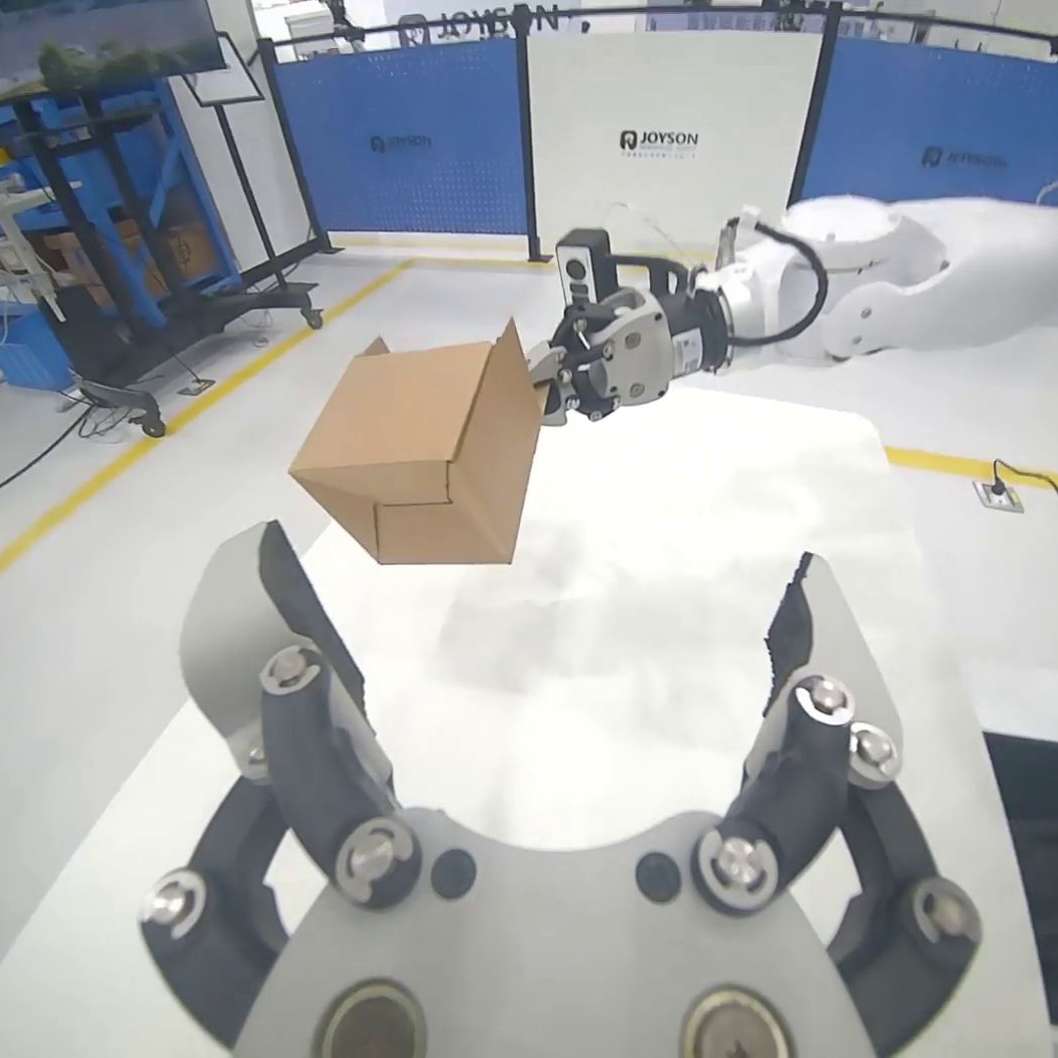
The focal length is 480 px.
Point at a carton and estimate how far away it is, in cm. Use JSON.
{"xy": [417, 465], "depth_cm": 19.1}
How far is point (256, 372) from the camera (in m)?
2.062
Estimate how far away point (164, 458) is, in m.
1.636
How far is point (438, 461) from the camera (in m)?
0.187
